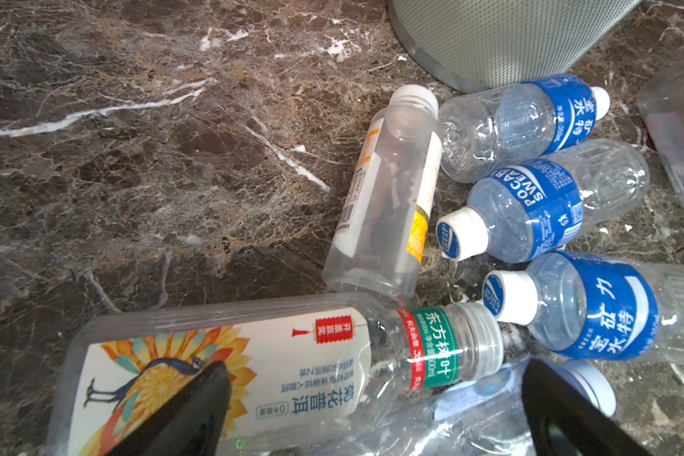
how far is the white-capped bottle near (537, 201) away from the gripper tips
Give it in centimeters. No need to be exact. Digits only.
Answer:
15
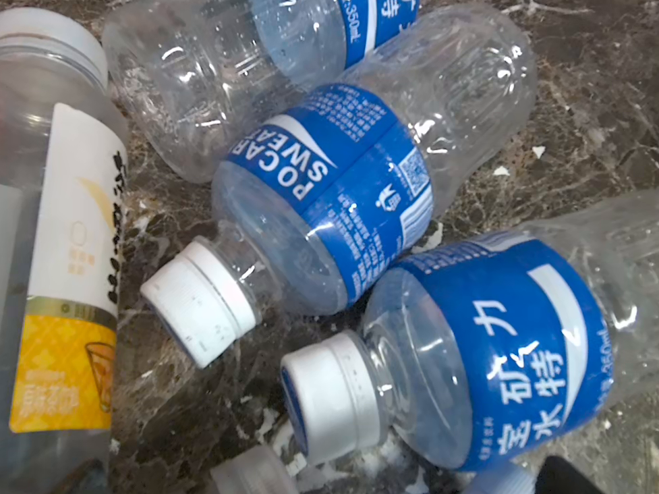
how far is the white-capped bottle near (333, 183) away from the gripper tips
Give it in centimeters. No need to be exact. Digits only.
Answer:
7
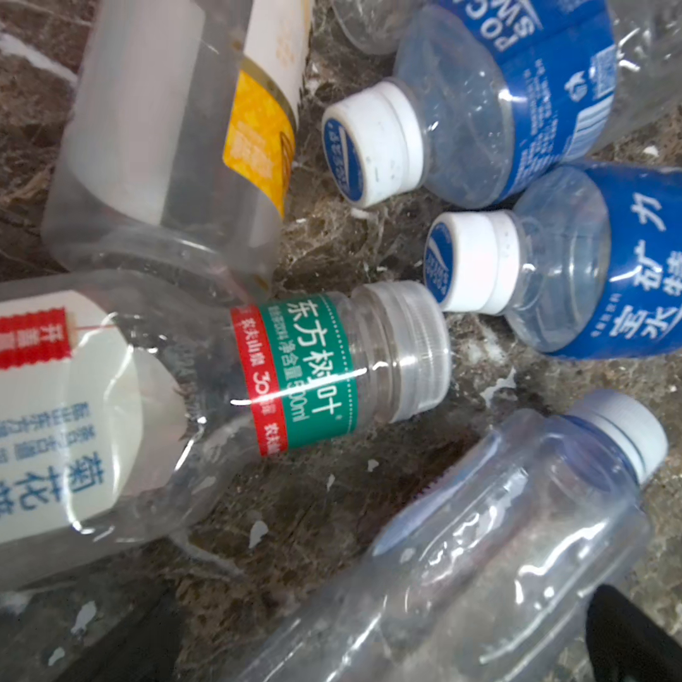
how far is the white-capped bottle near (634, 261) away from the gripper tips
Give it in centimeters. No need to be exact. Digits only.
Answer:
11
